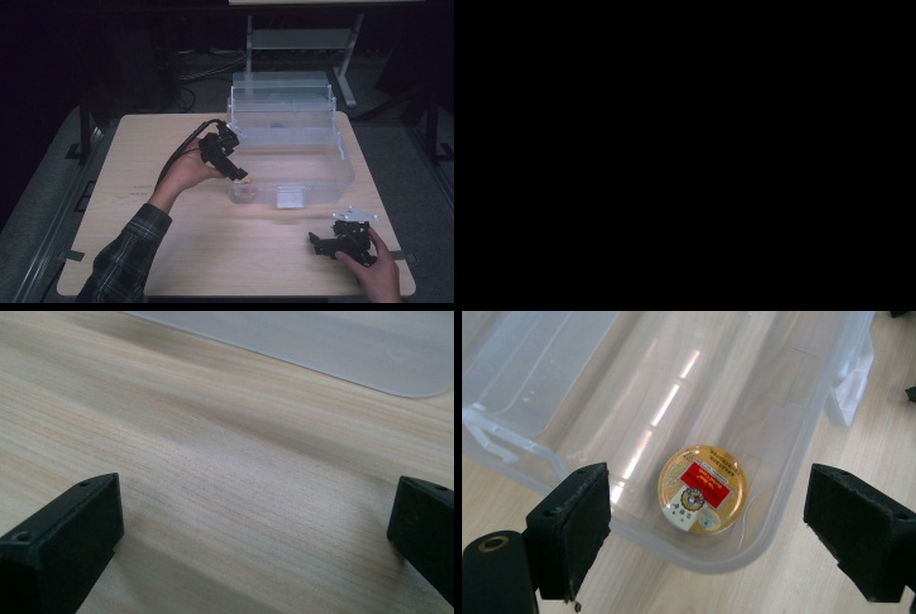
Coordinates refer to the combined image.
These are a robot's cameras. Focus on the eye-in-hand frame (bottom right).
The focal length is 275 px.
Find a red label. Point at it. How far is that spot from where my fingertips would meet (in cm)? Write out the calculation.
Where the fingertips would meet: at (707, 481), depth ≈ 11.4 cm
Red label: at (703, 488), depth ≈ 21.3 cm
Forward = object depth - fingertip depth = 21.3 - 11.4 = 9.9 cm
Right of the fingertips ≈ 0.5 cm
Down from the fingertips ≈ 1.2 cm
Total distance = sqrt(forward^2 + right^2 + down^2) = sqrt(9.9^2 + 0.5^2 + 1.2^2) = 10.0 cm
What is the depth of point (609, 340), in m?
0.283
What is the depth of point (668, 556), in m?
0.225
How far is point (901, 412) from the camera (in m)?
0.252
